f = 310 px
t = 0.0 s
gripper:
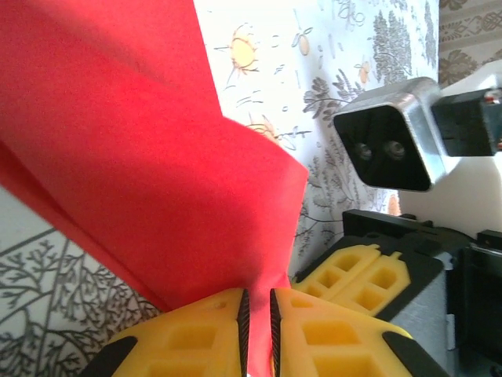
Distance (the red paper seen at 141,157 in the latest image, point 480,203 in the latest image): 13.4 centimetres
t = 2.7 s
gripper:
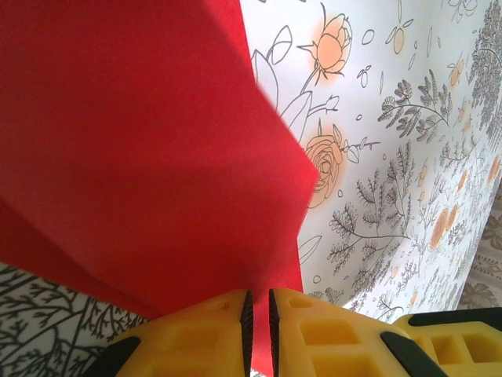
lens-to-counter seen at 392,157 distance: 14.9 centimetres
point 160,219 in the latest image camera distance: 6.6 centimetres
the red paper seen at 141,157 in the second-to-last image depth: 6.8 centimetres
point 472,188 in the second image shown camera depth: 33.6 centimetres
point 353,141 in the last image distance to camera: 11.8 centimetres
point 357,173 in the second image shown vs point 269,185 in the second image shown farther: point 357,173 in the second image shown
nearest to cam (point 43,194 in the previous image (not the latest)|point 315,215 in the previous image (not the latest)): point 43,194 in the previous image (not the latest)
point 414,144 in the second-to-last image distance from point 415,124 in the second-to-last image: 0.8 centimetres
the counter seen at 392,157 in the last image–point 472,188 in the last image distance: 25.6 centimetres
